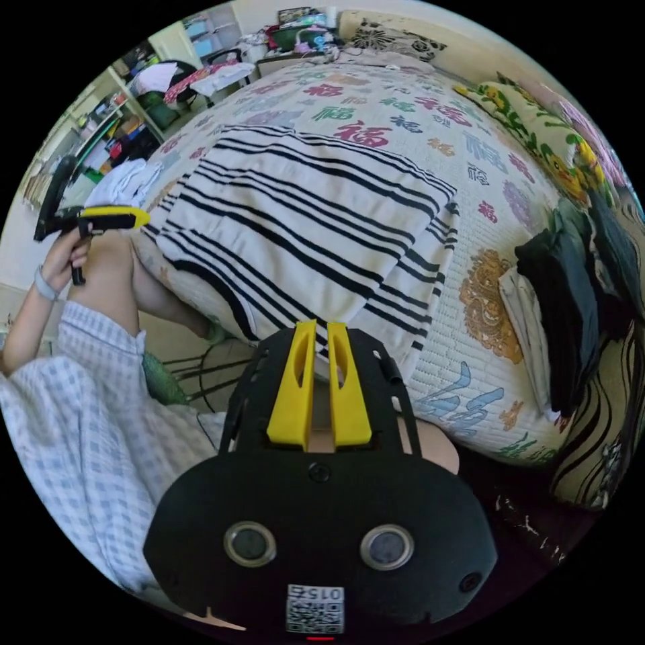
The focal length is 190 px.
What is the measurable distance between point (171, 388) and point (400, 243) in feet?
1.511

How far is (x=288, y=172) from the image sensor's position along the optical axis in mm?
252

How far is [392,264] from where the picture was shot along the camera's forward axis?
0.793 feet

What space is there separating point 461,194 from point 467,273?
179 millimetres

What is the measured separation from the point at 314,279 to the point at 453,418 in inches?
11.94

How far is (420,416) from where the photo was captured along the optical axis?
246 millimetres

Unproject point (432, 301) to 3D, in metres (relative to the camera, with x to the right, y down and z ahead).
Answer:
(0.158, -0.040, 0.245)

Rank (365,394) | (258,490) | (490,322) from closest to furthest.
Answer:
(258,490) → (365,394) → (490,322)

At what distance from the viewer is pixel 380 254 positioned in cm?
24.2

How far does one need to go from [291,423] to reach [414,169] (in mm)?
405

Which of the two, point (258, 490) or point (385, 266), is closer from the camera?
point (258, 490)

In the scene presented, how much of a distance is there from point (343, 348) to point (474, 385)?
0.866 feet

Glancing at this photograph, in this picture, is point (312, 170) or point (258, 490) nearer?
point (258, 490)

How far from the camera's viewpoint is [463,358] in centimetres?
23.0

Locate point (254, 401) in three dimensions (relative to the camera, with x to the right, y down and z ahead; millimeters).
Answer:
(-28, 29, 70)

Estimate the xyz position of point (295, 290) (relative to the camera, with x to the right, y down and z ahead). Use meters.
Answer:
(-0.036, -0.051, 0.244)

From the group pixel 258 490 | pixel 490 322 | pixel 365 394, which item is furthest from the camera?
pixel 490 322

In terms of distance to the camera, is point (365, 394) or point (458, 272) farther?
point (458, 272)

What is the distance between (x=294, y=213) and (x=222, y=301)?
174mm

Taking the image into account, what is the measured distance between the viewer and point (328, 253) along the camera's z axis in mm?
243

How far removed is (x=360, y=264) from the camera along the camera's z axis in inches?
9.52

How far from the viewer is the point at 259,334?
25.6cm

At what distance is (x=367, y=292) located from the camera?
9.48 inches
